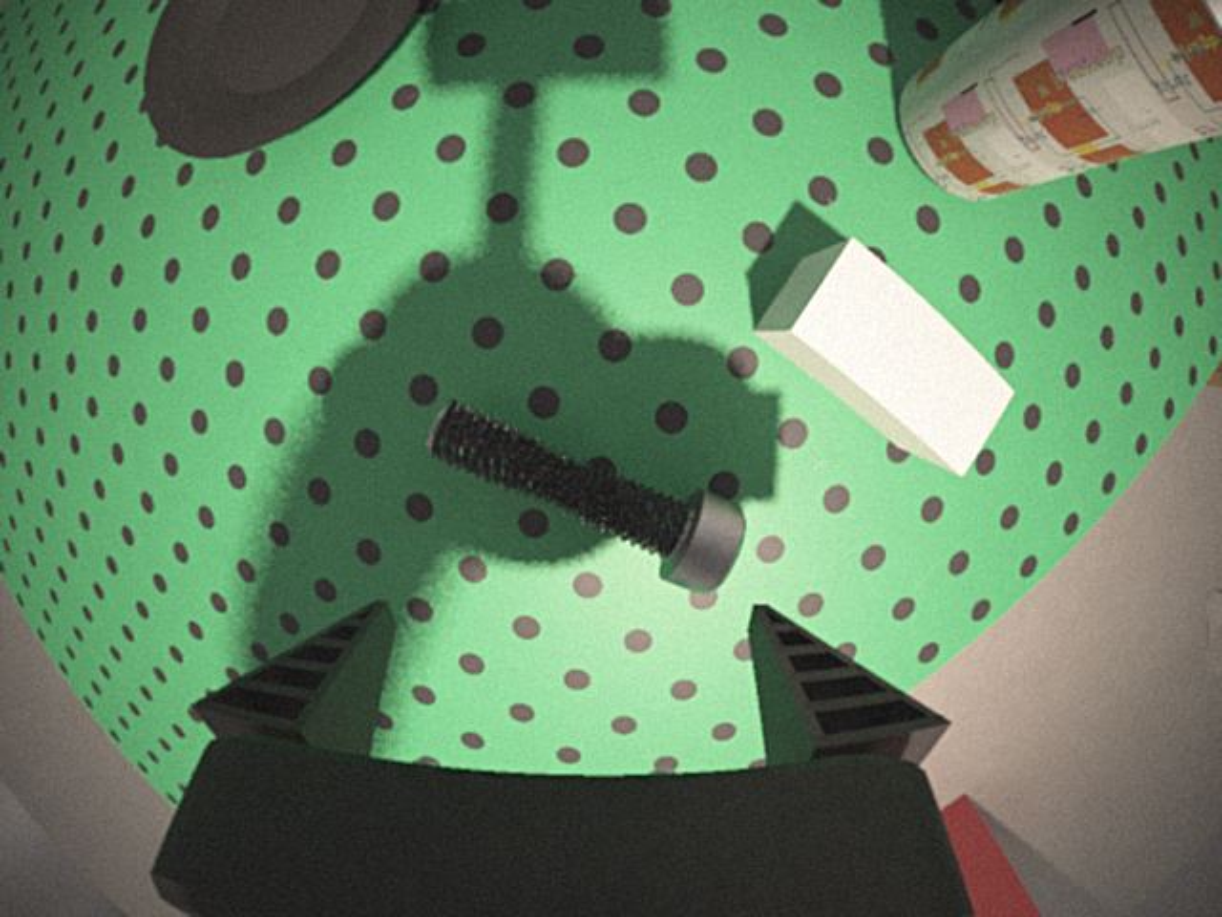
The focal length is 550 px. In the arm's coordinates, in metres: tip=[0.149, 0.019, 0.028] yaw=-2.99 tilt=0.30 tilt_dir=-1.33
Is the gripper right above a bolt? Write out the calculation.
Bolt: at (611, 501)
Where the gripper would land: (585, 526)
Gap right in the image ~ 0.009 m
Gap up in the image ~ 0.015 m
Image right, in the arm's axes = (cos(yaw), sin(yaw)) = (cos(-2.99), sin(-2.99)) = (-0.989, -0.151)
Image up, in the arm's axes = (-sin(yaw), cos(yaw)) = (0.151, -0.989)
Move = gap right * image right + gap up * image up = 0.009 * (-0.989, -0.151) + 0.015 * (0.151, -0.989) = (-0.007, -0.016) m
New position = tip + move = (0.149, 0.019) + (-0.007, -0.016) = (0.142, 0.003) m
Distance to move = sqrt((-0.007)**2 + (-0.016)**2) = 0.017 m
Lined up (within 0.02 m)? 0.017 < 0.02, so yes
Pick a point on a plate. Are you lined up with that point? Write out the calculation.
Plate: at (258, 67)
Where the gripper would land: (585, 526)
Gap right in the image ~ -0.128 m
Gap up in the image ~ 0.179 m
Image right, in the arm's axes = (cos(yaw), sin(yaw)) = (cos(-2.99), sin(-2.99)) = (-0.989, -0.151)
Image up, in the arm's axes = (-sin(yaw), cos(yaw)) = (0.151, -0.989)
Move = gap right * image right + gap up * image up = -0.128 * (-0.989, -0.151) + 0.179 * (0.151, -0.989) = (0.154, -0.158) m
New position = tip + move = (0.149, 0.019) + (0.154, -0.158) = (0.303, -0.139) m
Distance to move = sqrt(0.154**2 + (-0.158)**2) = 0.221 m
Lined up (within 0.02 m)? 0.221 >= 0.02, so no
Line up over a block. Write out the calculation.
Block: at (886, 354)
Where the gripper would land: (585, 526)
Gap right in the image ~ 0.081 m
Gap up in the image ~ 0.060 m
Image right, in the arm's axes = (cos(yaw), sin(yaw)) = (cos(-2.99), sin(-2.99)) = (-0.989, -0.151)
Image up, in the arm's axes = (-sin(yaw), cos(yaw)) = (0.151, -0.989)
Move = gap right * image right + gap up * image up = 0.081 * (-0.989, -0.151) + 0.060 * (0.151, -0.989) = (-0.071, -0.072) m
New position = tip + move = (0.149, 0.019) + (-0.071, -0.072) = (0.078, -0.053) m
Distance to move = sqrt((-0.071)**2 + (-0.072)**2) = 0.101 m
Lined up already (within 0.02 m)? 0.101 >= 0.02, so no
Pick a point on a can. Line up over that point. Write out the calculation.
Can: at (1058, 98)
Where the gripper would land: (585, 526)
Gap right in the image ~ 0.116 m
Gap up in the image ~ 0.127 m
Image right, in the arm's axes = (cos(yaw), sin(yaw)) = (cos(-2.99), sin(-2.99)) = (-0.989, -0.151)
Image up, in the arm's axes = (-sin(yaw), cos(yaw)) = (0.151, -0.989)
Move = gap right * image right + gap up * image up = 0.116 * (-0.989, -0.151) + 0.127 * (0.151, -0.989) = (-0.096, -0.143) m
New position = tip + move = (0.149, 0.019) + (-0.096, -0.143) = (0.053, -0.124) m
Distance to move = sqrt((-0.096)**2 + (-0.143)**2) = 0.172 m
Lined up already (within 0.02 m)? 0.172 >= 0.02, so no
